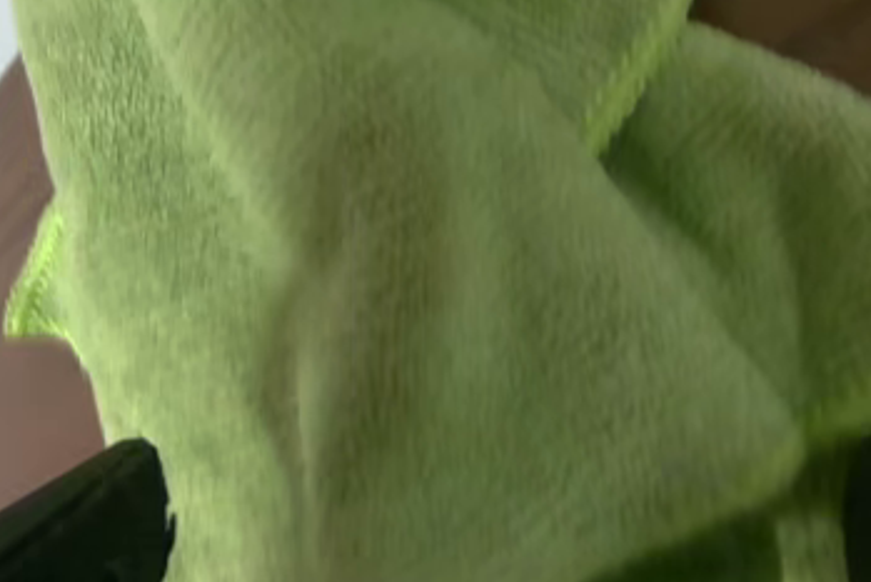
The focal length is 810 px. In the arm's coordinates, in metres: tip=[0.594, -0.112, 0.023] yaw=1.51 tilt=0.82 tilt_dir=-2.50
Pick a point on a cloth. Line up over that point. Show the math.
Cloth: pixel (505, 273)
Going straight down, the gripper lands at: (492, 501)
Error right in the image: about 0.004 m
Error up in the image: about 0.026 m
Image right, in the arm's axes = (cos(yaw), sin(yaw)) = (cos(1.51), sin(1.51)) = (0.061, 0.998)
Image up, in the arm's axes = (-sin(yaw), cos(yaw)) = (-0.998, 0.061)
Move = error right * image right + error up * image up = 0.004 * (0.061, 0.998) + 0.026 * (-0.998, 0.061) = (-0.026, 0.006) m
Target = tip + move = (0.594, -0.112) + (-0.026, 0.006) = (0.568, -0.106) m
Length of the move = sqrt((-0.026)^2 + 0.006^2) = 0.027 m
Lined up before moving (within 0.02 m)? 0.027 >= 0.02, so no
